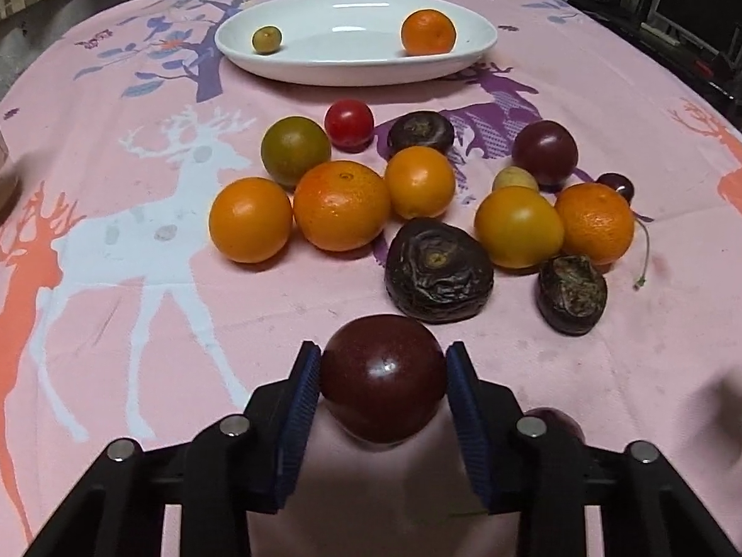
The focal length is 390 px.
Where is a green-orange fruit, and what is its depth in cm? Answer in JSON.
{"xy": [294, 150], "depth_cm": 18.2}
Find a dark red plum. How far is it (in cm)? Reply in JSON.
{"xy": [383, 380], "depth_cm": 10.7}
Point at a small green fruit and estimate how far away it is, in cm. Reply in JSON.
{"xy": [267, 40], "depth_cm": 29.1}
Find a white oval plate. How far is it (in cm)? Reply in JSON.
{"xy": [356, 61], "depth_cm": 22.3}
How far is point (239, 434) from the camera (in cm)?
7.4
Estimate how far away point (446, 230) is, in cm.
16.0
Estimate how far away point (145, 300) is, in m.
0.154
